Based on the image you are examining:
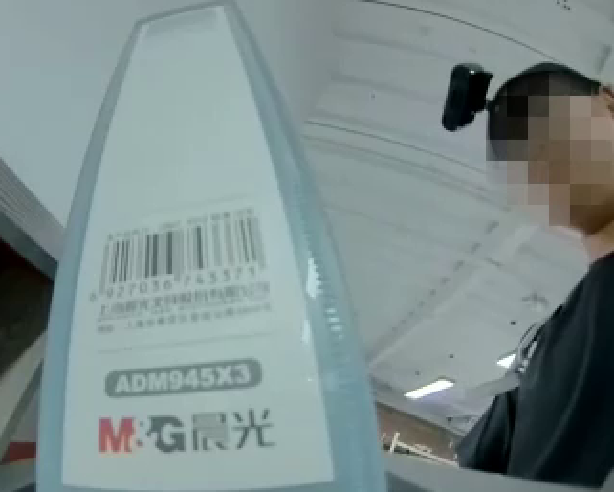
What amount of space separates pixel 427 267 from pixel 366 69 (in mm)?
1748

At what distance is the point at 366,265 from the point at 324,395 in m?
3.007

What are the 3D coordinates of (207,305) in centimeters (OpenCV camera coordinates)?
(-2.3, 1.4, 6.4)

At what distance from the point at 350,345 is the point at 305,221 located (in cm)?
3.5

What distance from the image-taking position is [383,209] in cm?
236.3

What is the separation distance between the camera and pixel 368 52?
4.936ft

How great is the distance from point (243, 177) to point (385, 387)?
5.848 m

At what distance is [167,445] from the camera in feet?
0.154

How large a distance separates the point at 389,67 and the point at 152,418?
1865 mm

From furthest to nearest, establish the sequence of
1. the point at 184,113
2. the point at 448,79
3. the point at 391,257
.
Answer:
the point at 391,257, the point at 448,79, the point at 184,113

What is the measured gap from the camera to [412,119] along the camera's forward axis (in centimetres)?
173.4

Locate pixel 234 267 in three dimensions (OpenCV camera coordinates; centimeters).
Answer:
(-1.8, 0.5, 7.1)

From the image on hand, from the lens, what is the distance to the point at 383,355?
411.1 centimetres

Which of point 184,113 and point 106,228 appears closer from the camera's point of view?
point 106,228

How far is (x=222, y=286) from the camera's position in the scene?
0.222ft

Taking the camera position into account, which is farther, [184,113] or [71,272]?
[184,113]

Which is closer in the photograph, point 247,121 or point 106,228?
point 106,228

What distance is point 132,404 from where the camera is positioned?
0.050 m

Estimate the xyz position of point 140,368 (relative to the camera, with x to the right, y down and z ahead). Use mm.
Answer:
(-37, 28, 54)

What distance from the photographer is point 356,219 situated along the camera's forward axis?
2.547m

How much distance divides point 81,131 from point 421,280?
2970mm

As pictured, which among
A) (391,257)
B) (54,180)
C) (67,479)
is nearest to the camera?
(67,479)

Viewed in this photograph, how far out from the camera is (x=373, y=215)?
2442 mm
